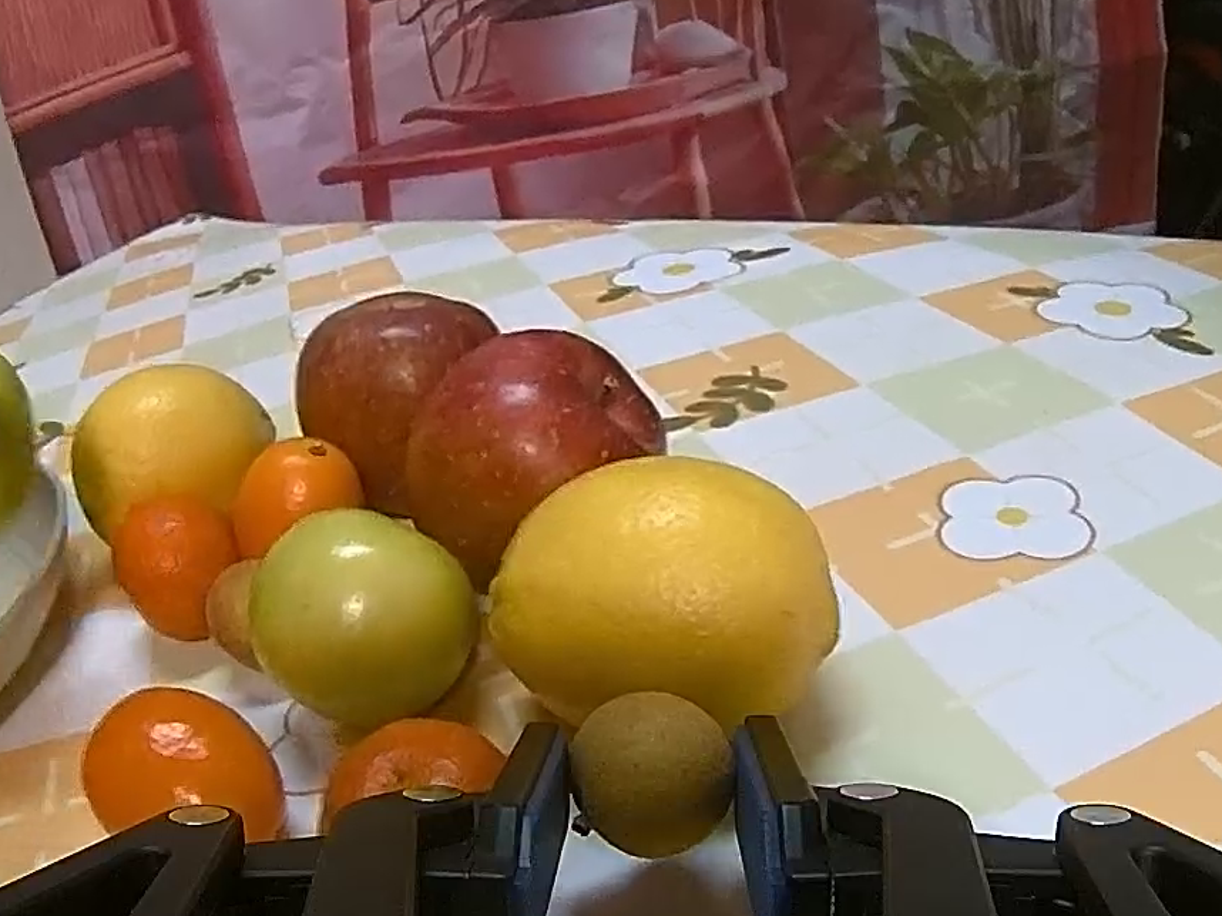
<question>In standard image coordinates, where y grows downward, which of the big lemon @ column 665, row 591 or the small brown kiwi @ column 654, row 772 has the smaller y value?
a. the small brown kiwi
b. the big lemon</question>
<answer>b</answer>
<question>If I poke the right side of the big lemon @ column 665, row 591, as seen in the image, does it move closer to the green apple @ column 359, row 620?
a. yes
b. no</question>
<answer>a</answer>
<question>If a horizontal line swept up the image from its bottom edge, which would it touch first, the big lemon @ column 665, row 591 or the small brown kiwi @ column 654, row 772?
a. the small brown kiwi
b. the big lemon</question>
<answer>a</answer>
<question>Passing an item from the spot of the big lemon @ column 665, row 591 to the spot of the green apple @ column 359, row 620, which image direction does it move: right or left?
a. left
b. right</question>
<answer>a</answer>
